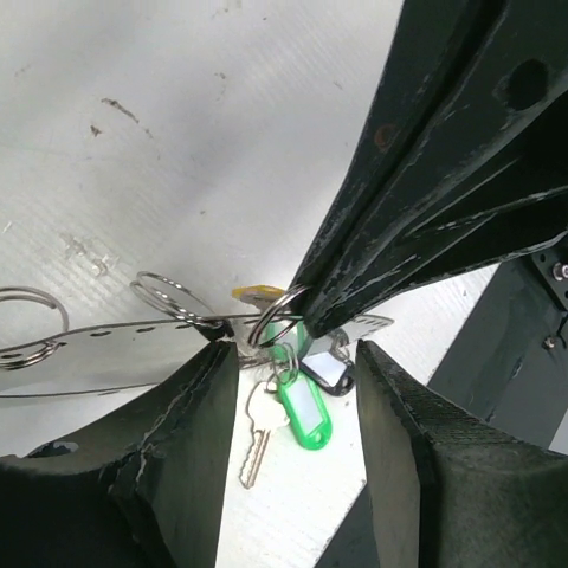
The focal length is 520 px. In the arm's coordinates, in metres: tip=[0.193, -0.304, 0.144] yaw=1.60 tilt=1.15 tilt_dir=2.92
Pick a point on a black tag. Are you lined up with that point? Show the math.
Black tag: pixel (327, 374)
Spot straight below the gripper: (176, 367)
Gap right in the picture ≈ 0.087 m
Gap up in the picture ≈ -0.002 m
Picture right, in the arm's axes = (cos(yaw), sin(yaw)) = (cos(1.60), sin(1.60)) = (-0.029, 1.000)
Picture up, in the arm's axes = (-sin(yaw), cos(yaw)) = (-1.000, -0.029)
Move = gap right × picture right + gap up × picture up = 0.087 × (-0.029, 1.000) + (-0.002) × (-1.000, -0.029) = (-0.001, 0.087) m
Target = tip + move = (0.193, -0.304) + (-0.001, 0.087) = (0.192, -0.217) m
Length of the move = √((-0.001)² + 0.087²) = 0.087 m
Lined up (within 0.02 m)? 0.087 ≥ 0.02, so no
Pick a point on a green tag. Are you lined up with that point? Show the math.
Green tag: pixel (303, 408)
Spot straight below the gripper: (176, 367)
Gap right in the picture ≈ 0.072 m
Gap up in the picture ≈ -0.021 m
Picture right, in the arm's axes = (cos(yaw), sin(yaw)) = (cos(1.60), sin(1.60)) = (-0.029, 1.000)
Picture up, in the arm's axes = (-sin(yaw), cos(yaw)) = (-1.000, -0.029)
Move = gap right × picture right + gap up × picture up = 0.072 × (-0.029, 1.000) + (-0.021) × (-1.000, -0.029) = (0.019, 0.073) m
Target = tip + move = (0.193, -0.304) + (0.019, 0.073) = (0.212, -0.231) m
Length of the move = √(0.019² + 0.073²) = 0.075 m
Lined up (within 0.02 m)? 0.075 ≥ 0.02, so no
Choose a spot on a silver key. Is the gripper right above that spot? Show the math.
Silver key: pixel (257, 444)
Spot straight below the gripper: (176, 367)
Gap right in the picture ≈ 0.046 m
Gap up in the picture ≈ -0.039 m
Picture right, in the arm's axes = (cos(yaw), sin(yaw)) = (cos(1.60), sin(1.60)) = (-0.029, 1.000)
Picture up, in the arm's axes = (-sin(yaw), cos(yaw)) = (-1.000, -0.029)
Move = gap right × picture right + gap up × picture up = 0.046 × (-0.029, 1.000) + (-0.039) × (-1.000, -0.029) = (0.038, 0.047) m
Target = tip + move = (0.193, -0.304) + (0.038, 0.047) = (0.231, -0.257) m
Length of the move = √(0.038² + 0.047²) = 0.060 m
Lined up (within 0.02 m)? 0.060 ≥ 0.02, so no
